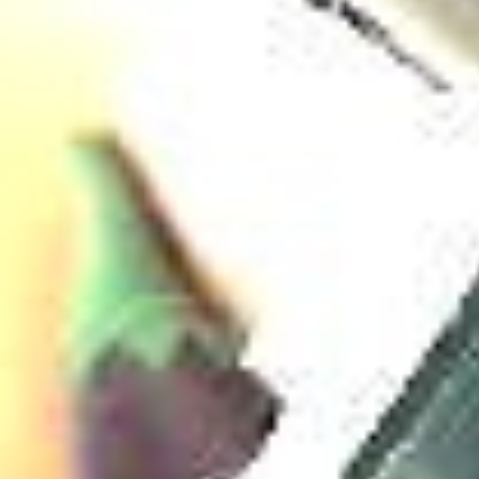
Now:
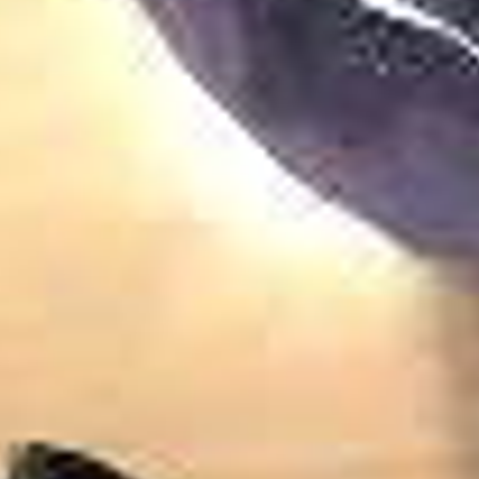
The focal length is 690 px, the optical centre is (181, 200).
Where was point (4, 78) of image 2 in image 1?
[40, 430]
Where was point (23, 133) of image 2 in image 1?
[43, 455]
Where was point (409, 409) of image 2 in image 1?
out of view
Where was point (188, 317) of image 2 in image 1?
out of view
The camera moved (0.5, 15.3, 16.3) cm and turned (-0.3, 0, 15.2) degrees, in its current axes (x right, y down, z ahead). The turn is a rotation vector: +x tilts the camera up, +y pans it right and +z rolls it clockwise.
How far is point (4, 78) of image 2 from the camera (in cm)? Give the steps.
Match in image 1: (40, 430)
Lens distortion: too large to triangulate
Estimated depth ≈ 16.0 cm
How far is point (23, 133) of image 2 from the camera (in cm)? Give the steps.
Match in image 1: (43, 455)
Lens distortion: too large to triangulate
Estimated depth ≈ 16.1 cm
